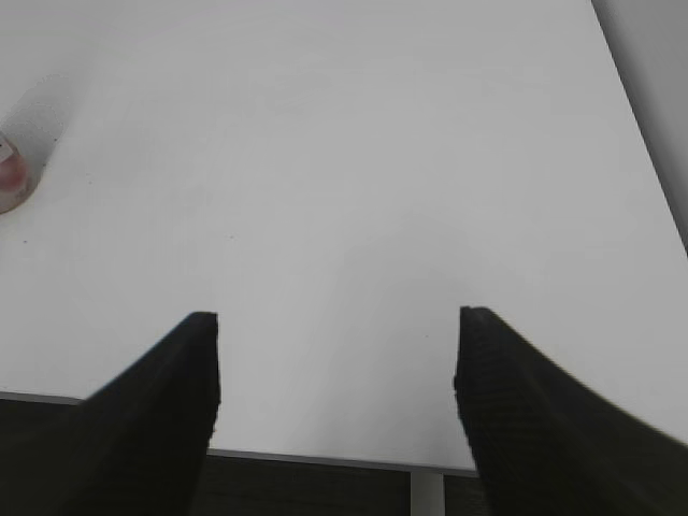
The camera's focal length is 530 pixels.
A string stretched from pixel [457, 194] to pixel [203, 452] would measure 391 millimetres.
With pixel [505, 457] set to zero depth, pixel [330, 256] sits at 330 millimetres.
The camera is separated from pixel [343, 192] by 465 millimetres.
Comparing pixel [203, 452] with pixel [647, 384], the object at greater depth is pixel [647, 384].
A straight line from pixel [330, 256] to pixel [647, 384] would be 243 millimetres long.
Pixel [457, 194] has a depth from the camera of 468 millimetres.
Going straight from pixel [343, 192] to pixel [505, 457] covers 382 millimetres.
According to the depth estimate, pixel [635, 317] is 398 millimetres from the camera.
